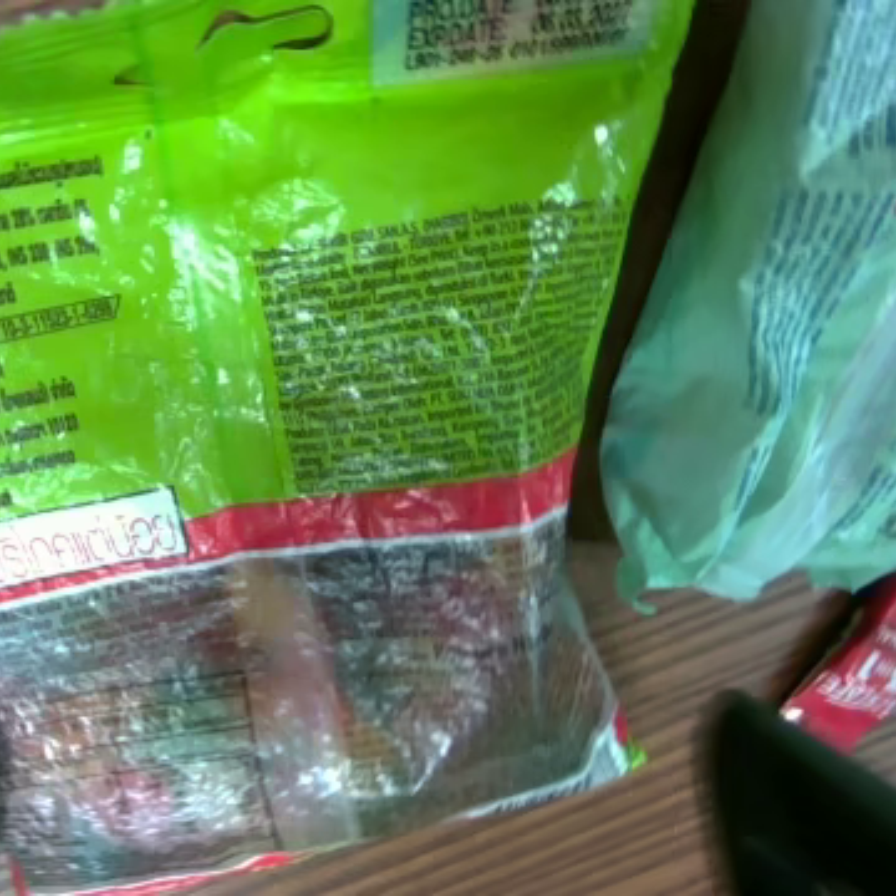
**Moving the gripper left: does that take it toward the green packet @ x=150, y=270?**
yep

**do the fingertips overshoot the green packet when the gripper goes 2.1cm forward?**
nope

